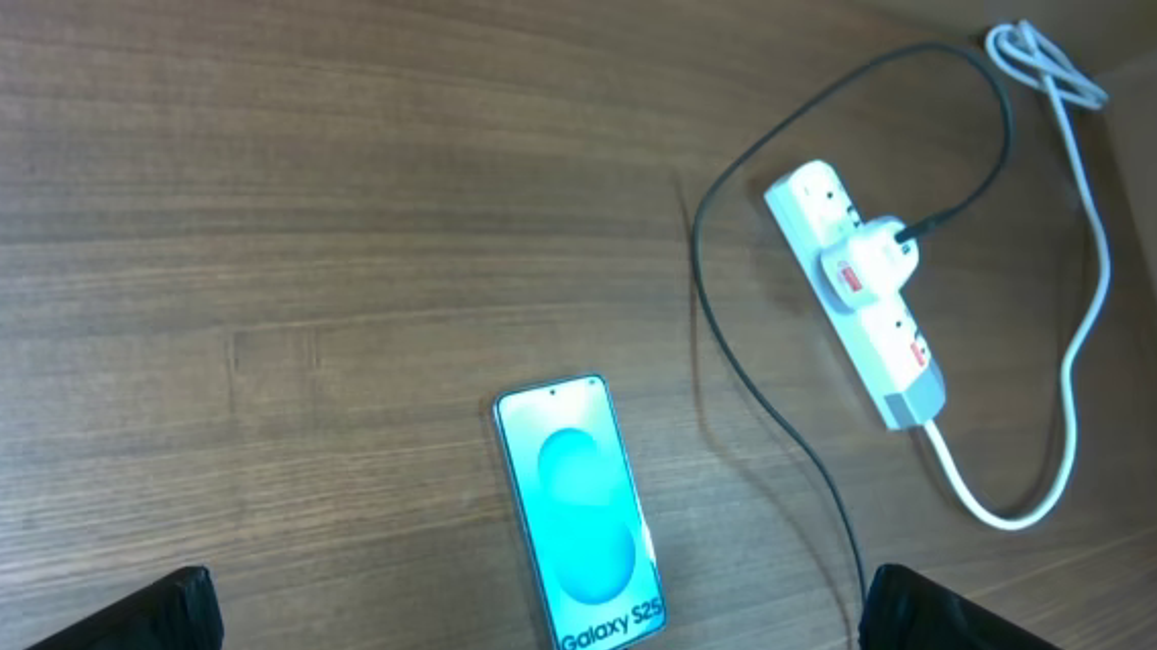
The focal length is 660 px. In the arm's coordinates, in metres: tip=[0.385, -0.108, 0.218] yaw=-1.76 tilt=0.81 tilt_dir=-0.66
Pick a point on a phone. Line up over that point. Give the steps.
Phone: at (555, 418)
Going straight down, the gripper lands at: (319, 555)
Error right in the image ≈ 0.115 m
Error up in the image ≈ 0.073 m
Image right, in the arm's axes = (cos(yaw), sin(yaw)) = (cos(-1.76), sin(-1.76)) = (-0.188, -0.982)
Image up, in the arm's axes = (-sin(yaw), cos(yaw)) = (0.982, -0.188)
Move = error right × image right + error up × image up = 0.115 × (-0.188, -0.982) + 0.073 × (0.982, -0.188) = (0.050, -0.127) m
Target = tip + move = (0.385, -0.108) + (0.050, -0.127) = (0.435, -0.235) m
Distance to move = √(0.050² + (-0.127)²) = 0.136 m
Lined up already (within 0.02 m)? 0.136 ≥ 0.02, so no
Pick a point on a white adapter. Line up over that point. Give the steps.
White adapter: at (858, 265)
Going straight down, the gripper lands at: (319, 555)
Error right in the image ≈ 0.321 m
Error up in the image ≈ 0.187 m
Image right, in the arm's axes = (cos(yaw), sin(yaw)) = (cos(-1.76), sin(-1.76)) = (-0.188, -0.982)
Image up, in the arm's axes = (-sin(yaw), cos(yaw)) = (0.982, -0.188)
Move = error right × image right + error up × image up = 0.321 × (-0.188, -0.982) + 0.187 × (0.982, -0.188) = (0.123, -0.350) m
Target = tip + move = (0.385, -0.108) + (0.123, -0.350) = (0.508, -0.458) m
Distance to move = √(0.123² + (-0.350)²) = 0.371 m
Lined up already (within 0.02 m)? 0.371 ≥ 0.02, so no
